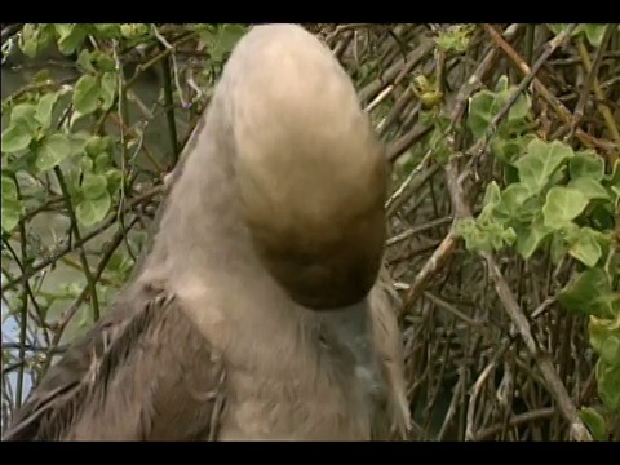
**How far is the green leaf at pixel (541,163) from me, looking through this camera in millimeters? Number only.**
888

